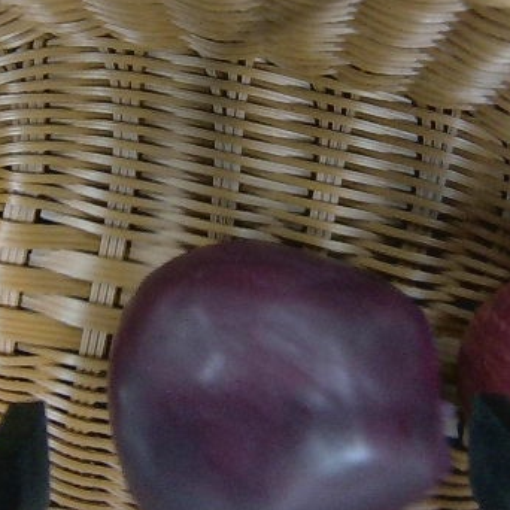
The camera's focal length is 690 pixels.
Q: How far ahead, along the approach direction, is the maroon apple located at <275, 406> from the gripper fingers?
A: Around 0.7 centimetres.
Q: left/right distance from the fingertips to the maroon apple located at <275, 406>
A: Right: 0.6 centimetres.
